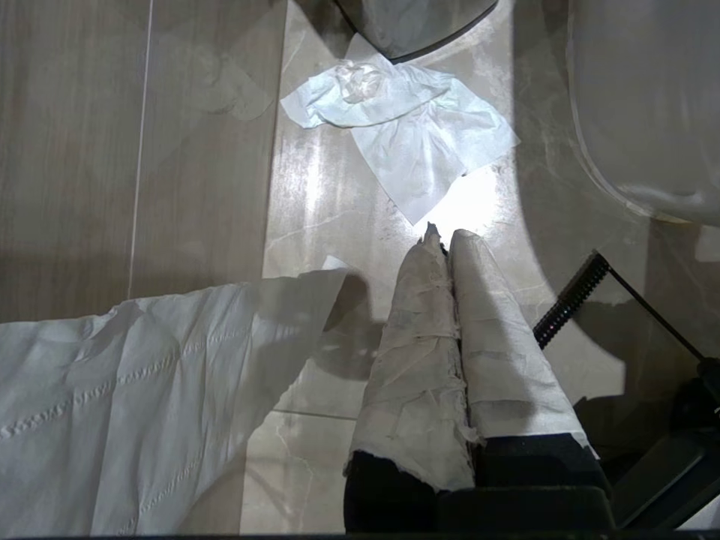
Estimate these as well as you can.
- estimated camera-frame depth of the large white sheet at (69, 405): 12.3 centimetres
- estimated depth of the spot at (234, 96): 45.7 centimetres
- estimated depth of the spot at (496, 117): 57.2 centimetres
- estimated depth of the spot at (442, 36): 54.8 centimetres
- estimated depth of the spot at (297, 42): 58.4 centimetres
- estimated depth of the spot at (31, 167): 24.2 centimetres
